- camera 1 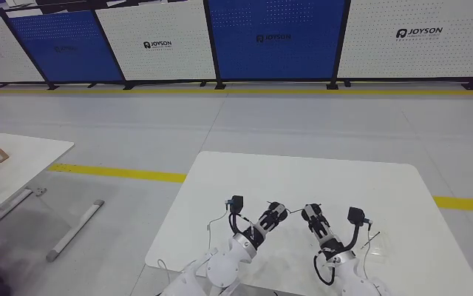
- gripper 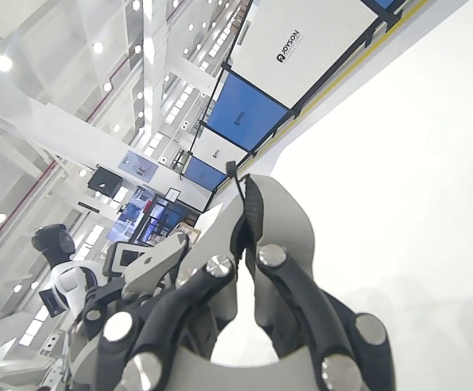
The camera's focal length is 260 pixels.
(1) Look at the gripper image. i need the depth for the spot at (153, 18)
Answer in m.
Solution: 4.71 m
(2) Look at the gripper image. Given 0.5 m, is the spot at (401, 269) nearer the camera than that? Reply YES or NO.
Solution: YES
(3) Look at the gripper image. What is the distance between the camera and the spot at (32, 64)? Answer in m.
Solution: 3.98 m
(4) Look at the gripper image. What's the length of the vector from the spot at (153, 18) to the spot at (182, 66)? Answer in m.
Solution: 1.11 m
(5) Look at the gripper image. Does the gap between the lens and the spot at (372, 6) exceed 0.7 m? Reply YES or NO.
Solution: YES
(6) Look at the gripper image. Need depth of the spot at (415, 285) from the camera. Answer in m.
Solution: 0.19 m
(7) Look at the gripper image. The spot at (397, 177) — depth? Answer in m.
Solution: 0.25 m
